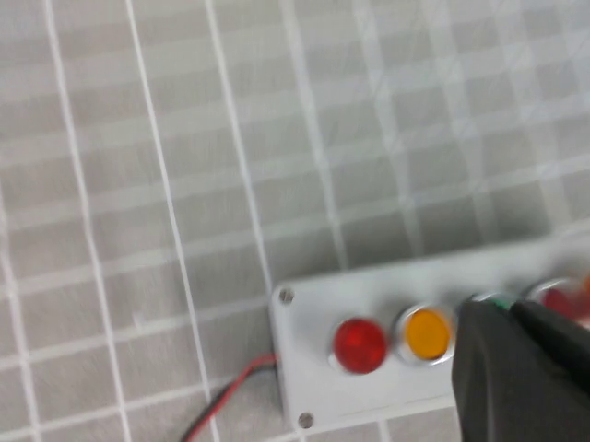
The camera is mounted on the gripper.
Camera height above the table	36 cm
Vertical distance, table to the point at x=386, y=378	7 cm
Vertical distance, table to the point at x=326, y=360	7 cm
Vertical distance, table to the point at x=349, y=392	7 cm
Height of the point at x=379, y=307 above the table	7 cm
